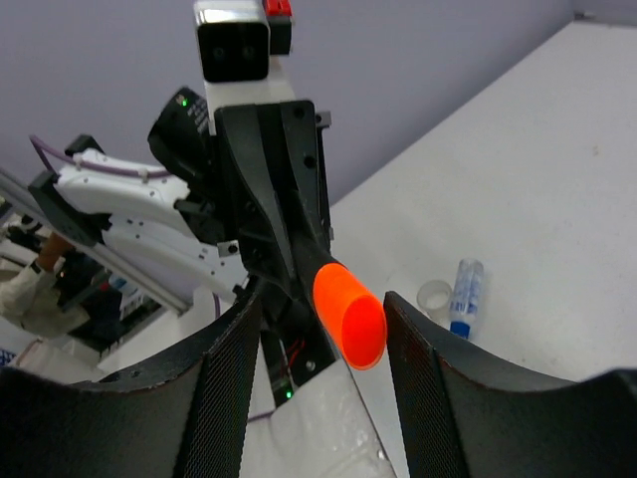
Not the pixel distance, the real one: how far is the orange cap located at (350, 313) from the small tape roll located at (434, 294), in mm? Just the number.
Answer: 454
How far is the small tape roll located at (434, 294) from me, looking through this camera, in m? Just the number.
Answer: 0.545
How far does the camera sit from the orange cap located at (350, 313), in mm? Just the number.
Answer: 117
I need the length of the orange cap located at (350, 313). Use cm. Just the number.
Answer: 3.8
